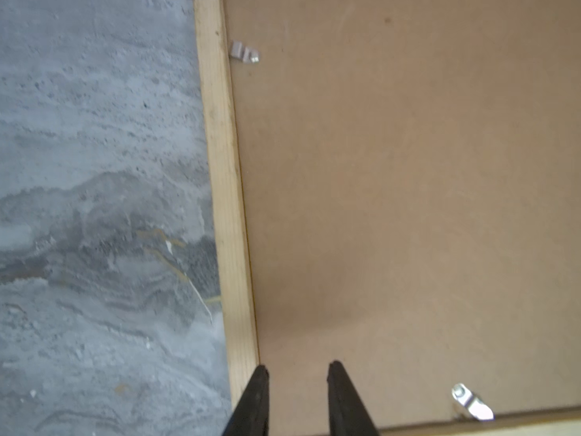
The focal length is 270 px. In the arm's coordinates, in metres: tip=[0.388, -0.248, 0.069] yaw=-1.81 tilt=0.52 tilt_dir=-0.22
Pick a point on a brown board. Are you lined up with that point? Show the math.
Brown board: at (462, 123)
Where the gripper would land: (296, 332)
Gap right in the picture ≈ 0.094 m
Gap up in the picture ≈ 0.108 m
Picture right, in the arm's axes = (cos(yaw), sin(yaw)) = (cos(-1.81), sin(-1.81)) = (-0.237, -0.972)
Picture up, in the arm's axes = (-sin(yaw), cos(yaw)) = (0.972, -0.237)
Move = gap right · picture right + gap up · picture up = 0.094 · (-0.237, -0.972) + 0.108 · (0.972, -0.237) = (0.083, -0.117) m
Goal = tip + move = (0.388, -0.248) + (0.083, -0.117) = (0.471, -0.365) m
Distance to move = √(0.083² + (-0.117)²) = 0.143 m
Lined up (within 0.02 m)? 0.143 ≥ 0.02, so no
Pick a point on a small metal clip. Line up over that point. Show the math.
Small metal clip: at (465, 396)
Where the gripper would land: (296, 332)
Gap right in the picture ≈ 0.090 m
Gap up in the picture ≈ -0.031 m
Picture right, in the arm's axes = (cos(yaw), sin(yaw)) = (cos(-1.81), sin(-1.81)) = (-0.237, -0.972)
Picture up, in the arm's axes = (-sin(yaw), cos(yaw)) = (0.972, -0.237)
Move = gap right · picture right + gap up · picture up = 0.090 · (-0.237, -0.972) + (-0.031) · (0.972, -0.237) = (-0.051, -0.080) m
Goal = tip + move = (0.388, -0.248) + (-0.051, -0.080) = (0.337, -0.328) m
Distance to move = √((-0.051)² + (-0.080)²) = 0.095 m
Lined up already (within 0.02 m)? 0.095 ≥ 0.02, so no
